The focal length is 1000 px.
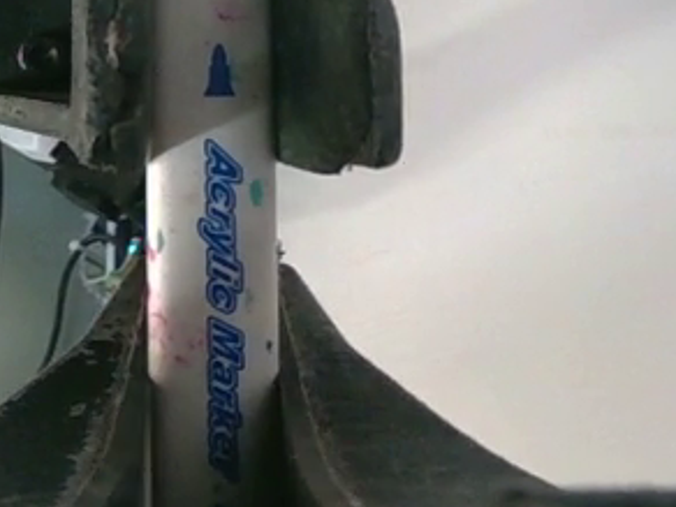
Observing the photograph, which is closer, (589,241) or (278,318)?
(278,318)

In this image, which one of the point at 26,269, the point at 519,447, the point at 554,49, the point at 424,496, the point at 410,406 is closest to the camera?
the point at 424,496

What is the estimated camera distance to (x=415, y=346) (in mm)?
565

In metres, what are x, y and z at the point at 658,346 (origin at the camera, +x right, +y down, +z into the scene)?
(0.150, 0.043, 0.500)

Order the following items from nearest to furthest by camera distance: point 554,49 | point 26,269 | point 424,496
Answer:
point 424,496
point 554,49
point 26,269

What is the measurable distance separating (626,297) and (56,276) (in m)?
0.417

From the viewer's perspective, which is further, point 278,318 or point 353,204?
point 353,204

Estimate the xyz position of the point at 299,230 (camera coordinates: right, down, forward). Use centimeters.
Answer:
(-2.6, -1.6, 64.3)

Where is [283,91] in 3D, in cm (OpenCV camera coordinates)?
(-0.5, -1.6, 9.7)

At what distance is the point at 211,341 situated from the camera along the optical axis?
0.099 m

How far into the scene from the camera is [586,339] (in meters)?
0.519

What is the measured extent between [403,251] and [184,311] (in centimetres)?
50.0

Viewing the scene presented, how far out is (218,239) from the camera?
9.8cm

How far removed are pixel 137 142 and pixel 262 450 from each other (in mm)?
33

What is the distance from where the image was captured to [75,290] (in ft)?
2.372

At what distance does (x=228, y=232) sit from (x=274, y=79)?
0.016m

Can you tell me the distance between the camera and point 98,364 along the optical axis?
0.328ft

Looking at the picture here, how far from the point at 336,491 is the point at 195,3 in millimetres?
49

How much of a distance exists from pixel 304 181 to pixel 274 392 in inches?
22.00

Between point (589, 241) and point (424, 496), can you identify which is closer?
point (424, 496)

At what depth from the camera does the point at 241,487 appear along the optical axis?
10.0 centimetres

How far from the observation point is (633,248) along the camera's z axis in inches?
20.65

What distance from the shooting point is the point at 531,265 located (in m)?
0.550
